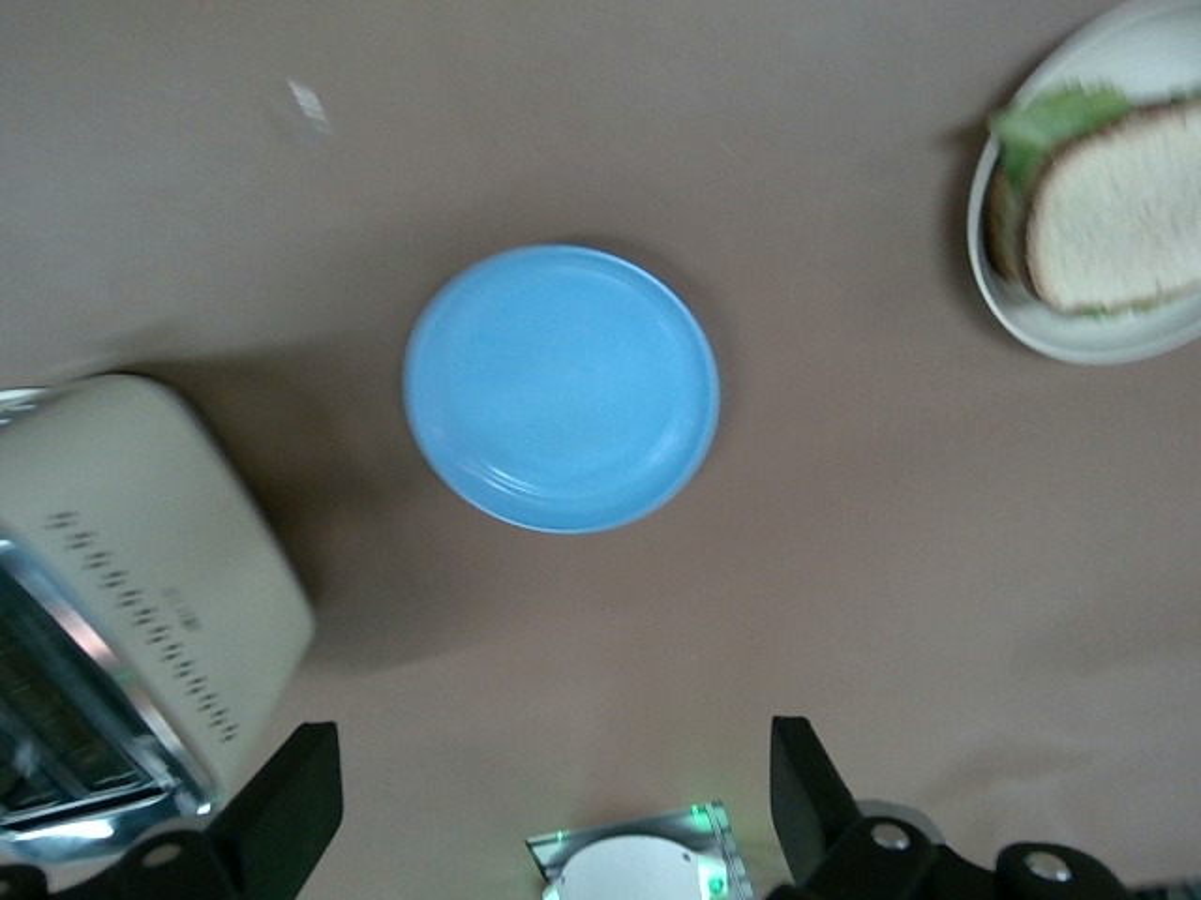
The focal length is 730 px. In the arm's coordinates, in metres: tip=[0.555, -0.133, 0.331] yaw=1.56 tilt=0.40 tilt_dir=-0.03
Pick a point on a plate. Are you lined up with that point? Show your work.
Plate: pixel (560, 374)
Going straight down, the gripper lands at: (592, 309)
Error right in the image ≈ -0.023 m
Error up in the image ≈ -0.043 m
Image right, in the arm's axes = (cos(yaw), sin(yaw)) = (cos(1.56), sin(1.56)) = (0.011, 1.000)
Image up, in the arm's axes = (-sin(yaw), cos(yaw)) = (-1.000, 0.011)
Move = error right × image right + error up × image up = -0.023 × (0.011, 1.000) + (-0.043) × (-1.000, 0.011) = (0.043, -0.023) m
Target = tip + move = (0.555, -0.133) + (0.043, -0.023) = (0.598, -0.156) m
Distance to move = √(0.043² + (-0.023)²) = 0.049 m
Lined up (within 0.02 m)? 0.049 ≥ 0.02, so no
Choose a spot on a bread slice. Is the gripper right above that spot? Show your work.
Bread slice: pixel (1102, 239)
Going straight down, the gripper lands at: (592, 309)
Error right in the image ≈ 0.289 m
Error up in the image ≈ 0.046 m
Image right, in the arm's axes = (cos(yaw), sin(yaw)) = (cos(1.56), sin(1.56)) = (0.011, 1.000)
Image up, in the arm's axes = (-sin(yaw), cos(yaw)) = (-1.000, 0.011)
Move = error right × image right + error up × image up = 0.289 × (0.011, 1.000) + 0.046 × (-1.000, 0.011) = (-0.043, 0.290) m
Target = tip + move = (0.555, -0.133) + (-0.043, 0.290) = (0.512, 0.157) m
Distance to move = √((-0.043)² + 0.290²) = 0.293 m
Lined up (within 0.02 m)? 0.293 ≥ 0.02, so no
